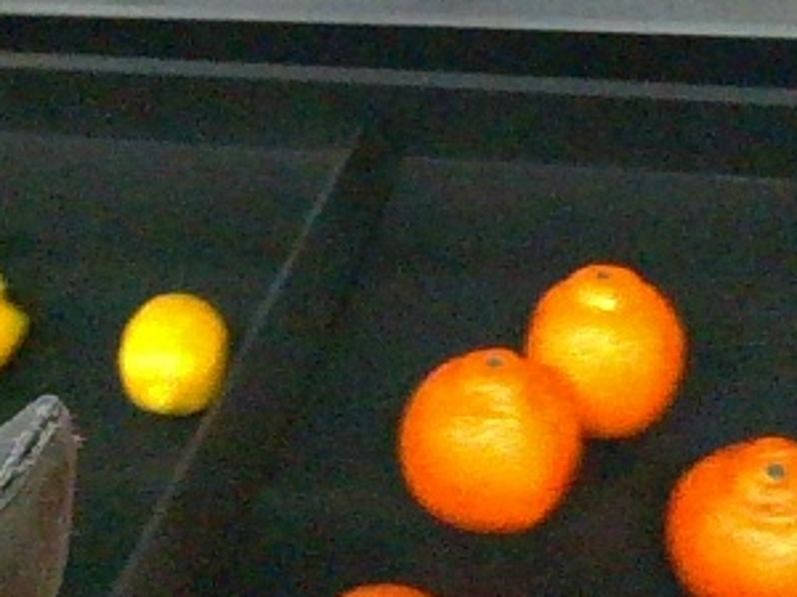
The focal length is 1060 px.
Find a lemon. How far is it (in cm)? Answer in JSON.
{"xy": [174, 351], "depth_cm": 63.4}
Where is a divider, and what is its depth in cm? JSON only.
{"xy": [266, 351], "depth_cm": 63.9}
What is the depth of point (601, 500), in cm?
59.7
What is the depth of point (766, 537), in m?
0.47
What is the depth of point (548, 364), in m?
0.60
